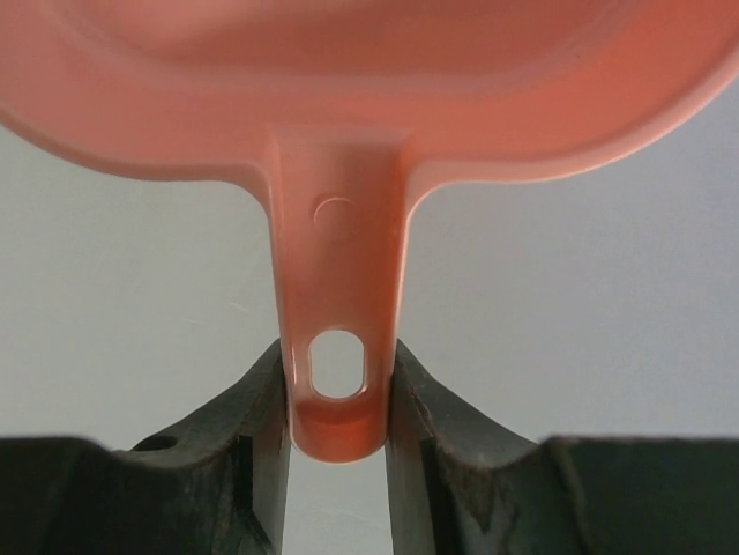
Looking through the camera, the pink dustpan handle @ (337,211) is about 0.093 meters away.
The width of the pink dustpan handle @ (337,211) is 0.025 meters.
